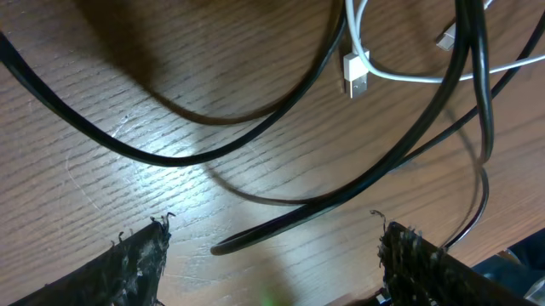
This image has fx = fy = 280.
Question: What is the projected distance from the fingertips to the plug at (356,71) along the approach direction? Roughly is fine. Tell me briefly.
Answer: Looks like 90 mm.

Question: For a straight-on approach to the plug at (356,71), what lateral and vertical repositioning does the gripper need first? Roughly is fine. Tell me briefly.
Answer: Move 49 mm to the right and 47 mm up to align with the plug at (356,71).

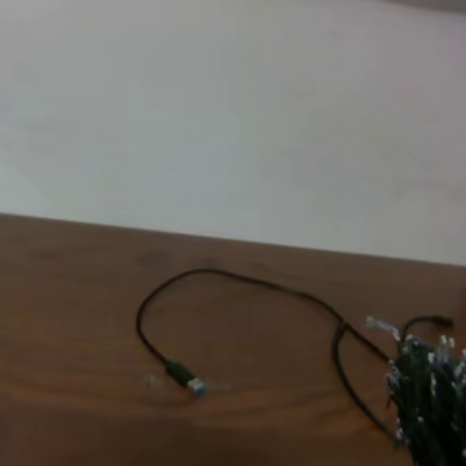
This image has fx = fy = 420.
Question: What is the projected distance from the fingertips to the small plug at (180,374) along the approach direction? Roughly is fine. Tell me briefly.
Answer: Looks like 230 mm.

